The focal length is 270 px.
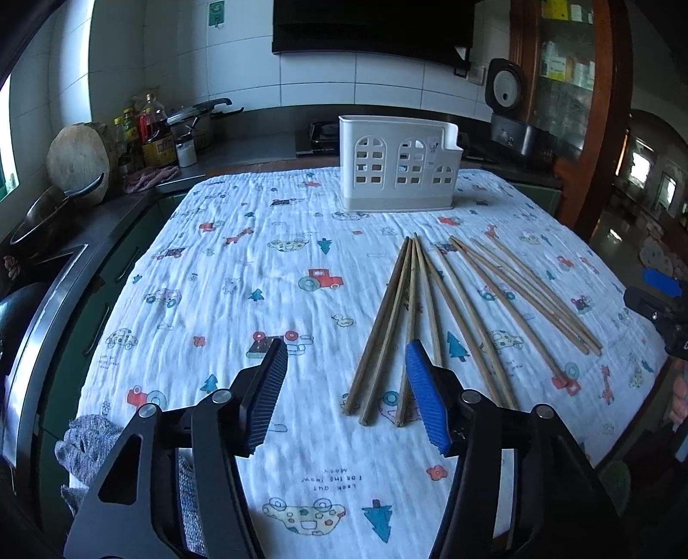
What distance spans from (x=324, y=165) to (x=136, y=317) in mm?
518

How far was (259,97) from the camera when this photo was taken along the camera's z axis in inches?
36.09

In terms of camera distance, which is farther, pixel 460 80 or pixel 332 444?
pixel 460 80

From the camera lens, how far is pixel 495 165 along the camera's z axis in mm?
804

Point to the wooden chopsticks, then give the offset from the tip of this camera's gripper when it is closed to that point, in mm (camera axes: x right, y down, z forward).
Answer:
[431,311], offset (80, -3, 108)

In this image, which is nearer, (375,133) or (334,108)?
(375,133)

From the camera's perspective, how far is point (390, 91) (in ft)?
3.261

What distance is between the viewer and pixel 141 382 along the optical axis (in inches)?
6.62

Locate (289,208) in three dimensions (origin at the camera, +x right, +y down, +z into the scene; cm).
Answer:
(-9.3, -11.2, 41.1)

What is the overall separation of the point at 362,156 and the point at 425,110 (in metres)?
1.035

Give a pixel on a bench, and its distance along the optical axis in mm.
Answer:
(142,301), 240 mm

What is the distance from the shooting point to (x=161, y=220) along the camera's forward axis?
65.1 centimetres

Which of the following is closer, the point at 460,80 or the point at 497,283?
the point at 497,283

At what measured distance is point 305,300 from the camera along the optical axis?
0.256m

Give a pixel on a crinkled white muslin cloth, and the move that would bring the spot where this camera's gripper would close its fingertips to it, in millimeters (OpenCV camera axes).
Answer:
(258, 267), offset (-101, -47, 162)

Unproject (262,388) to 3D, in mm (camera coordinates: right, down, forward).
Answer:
(-28, 37, 80)

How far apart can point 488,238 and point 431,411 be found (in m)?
0.347

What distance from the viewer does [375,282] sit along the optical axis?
0.909ft

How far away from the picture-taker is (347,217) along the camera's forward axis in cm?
38.7

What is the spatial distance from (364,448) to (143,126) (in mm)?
1040
